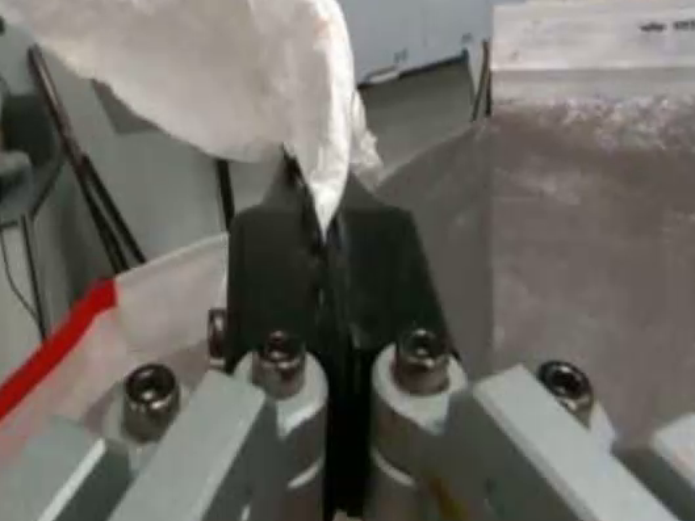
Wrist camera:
the spot at pixel (390, 131) camera range: 3.02 m.
the spot at pixel (88, 112) distance from viewpoint: 2.66 m.
greater camera distance (the spot at pixel (234, 7), the spot at pixel (442, 36)): The spot at pixel (442, 36).
the spot at pixel (373, 223) range from camera: 0.13 m.
more remote of the spot at pixel (268, 13) and the spot at pixel (403, 24): The spot at pixel (403, 24).
the spot at pixel (268, 13) / the spot at pixel (403, 24) distance: 2.81 m.
